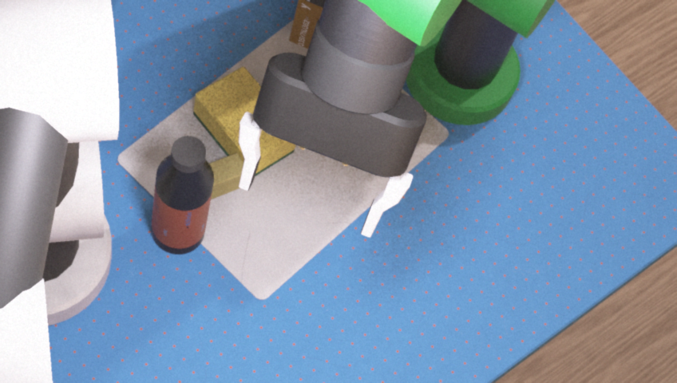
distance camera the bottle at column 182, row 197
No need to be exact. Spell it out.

One hundred nineteen centimetres

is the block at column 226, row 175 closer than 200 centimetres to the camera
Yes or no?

Yes

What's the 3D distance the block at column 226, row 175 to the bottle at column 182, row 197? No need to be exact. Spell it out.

Twelve centimetres

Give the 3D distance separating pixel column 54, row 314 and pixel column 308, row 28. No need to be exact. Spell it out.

Forty centimetres

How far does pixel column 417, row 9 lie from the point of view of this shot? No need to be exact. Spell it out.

Eighty-six centimetres

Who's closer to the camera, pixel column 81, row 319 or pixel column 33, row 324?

Pixel column 33, row 324

